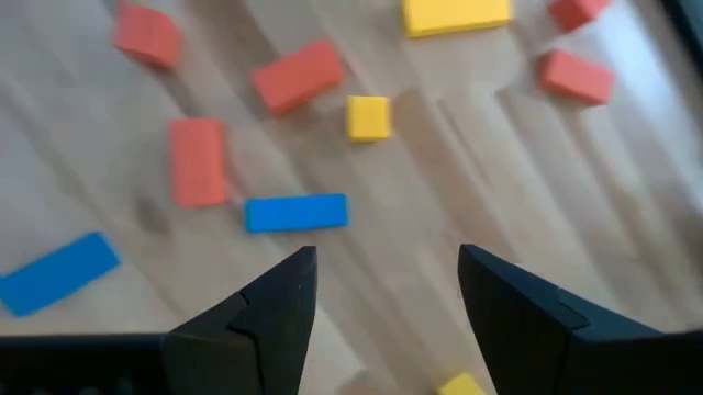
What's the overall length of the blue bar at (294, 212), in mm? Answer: 79 mm
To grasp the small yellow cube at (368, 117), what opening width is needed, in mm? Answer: 33 mm
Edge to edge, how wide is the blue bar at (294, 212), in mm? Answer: 26 mm
